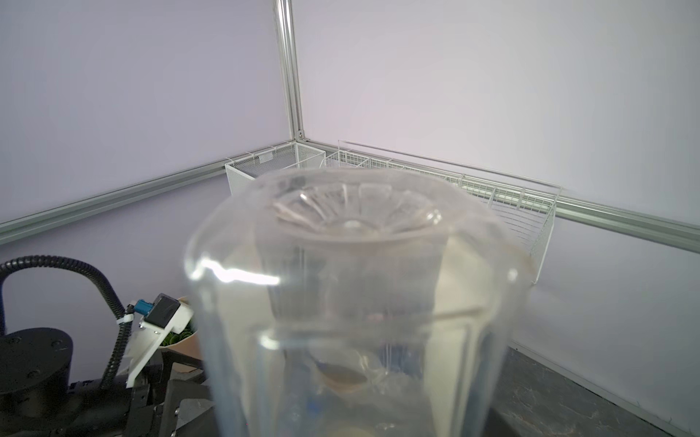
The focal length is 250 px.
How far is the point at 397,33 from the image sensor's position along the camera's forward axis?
0.563 meters

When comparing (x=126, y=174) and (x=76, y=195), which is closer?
(x=76, y=195)

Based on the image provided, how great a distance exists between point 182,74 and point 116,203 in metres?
0.312

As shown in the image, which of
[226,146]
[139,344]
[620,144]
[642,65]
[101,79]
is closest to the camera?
[139,344]

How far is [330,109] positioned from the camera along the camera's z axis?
75.9 centimetres

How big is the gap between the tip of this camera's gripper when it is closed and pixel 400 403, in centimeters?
11.0

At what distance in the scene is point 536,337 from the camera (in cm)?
63.6

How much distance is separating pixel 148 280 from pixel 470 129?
0.860 metres

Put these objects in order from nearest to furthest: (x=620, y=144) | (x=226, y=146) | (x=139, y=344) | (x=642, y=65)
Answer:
(x=139, y=344) < (x=642, y=65) < (x=620, y=144) < (x=226, y=146)

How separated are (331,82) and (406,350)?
29.81 inches

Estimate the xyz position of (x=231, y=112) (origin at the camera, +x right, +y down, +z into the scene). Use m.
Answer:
(-0.347, -0.260, 0.696)

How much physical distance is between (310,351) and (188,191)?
0.563m

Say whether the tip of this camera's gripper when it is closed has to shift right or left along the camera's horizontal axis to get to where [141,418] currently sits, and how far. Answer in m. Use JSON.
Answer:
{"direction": "left", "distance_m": 0.230}

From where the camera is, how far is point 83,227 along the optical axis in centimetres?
51.2

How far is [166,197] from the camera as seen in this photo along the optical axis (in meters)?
0.616

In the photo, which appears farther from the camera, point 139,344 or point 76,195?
point 76,195

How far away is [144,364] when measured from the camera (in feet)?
0.956

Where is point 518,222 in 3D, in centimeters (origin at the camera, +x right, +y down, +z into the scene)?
(37.5, 2.6, 55.8)

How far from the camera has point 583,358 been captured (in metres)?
0.584

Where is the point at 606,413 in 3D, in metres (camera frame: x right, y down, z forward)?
(0.541, 0.410, 0.526)

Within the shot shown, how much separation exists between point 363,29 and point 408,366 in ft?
2.309

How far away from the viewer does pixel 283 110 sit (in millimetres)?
828

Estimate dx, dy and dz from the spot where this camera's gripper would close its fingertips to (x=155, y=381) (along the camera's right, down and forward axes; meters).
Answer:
(-0.248, 0.151, 0.214)

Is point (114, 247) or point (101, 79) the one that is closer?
point (101, 79)

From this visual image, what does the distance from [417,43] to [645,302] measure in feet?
2.209

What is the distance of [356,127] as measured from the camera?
72.6cm

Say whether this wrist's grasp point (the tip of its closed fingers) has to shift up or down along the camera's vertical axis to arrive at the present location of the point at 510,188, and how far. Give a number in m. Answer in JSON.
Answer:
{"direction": "up", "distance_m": 0.095}
